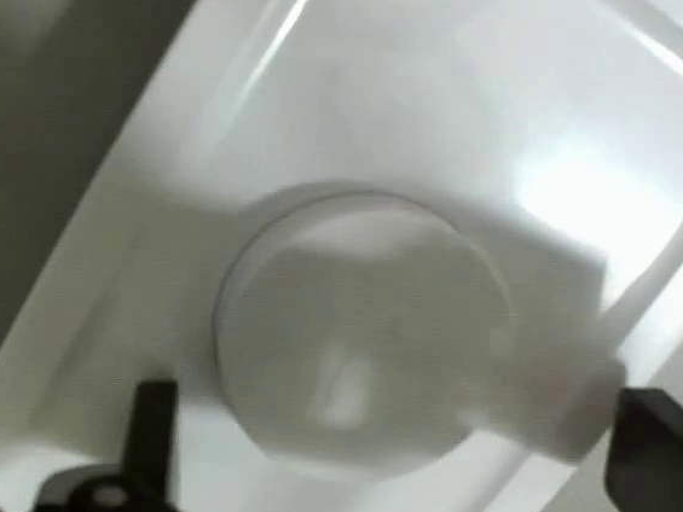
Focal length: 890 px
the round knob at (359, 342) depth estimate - 152 mm.
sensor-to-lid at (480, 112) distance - 156 mm.
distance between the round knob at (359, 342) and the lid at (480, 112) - 44 mm.
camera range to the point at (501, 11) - 150 mm.
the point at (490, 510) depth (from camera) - 189 mm.
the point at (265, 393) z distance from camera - 152 mm.
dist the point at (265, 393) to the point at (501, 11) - 74 mm.
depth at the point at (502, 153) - 160 mm.
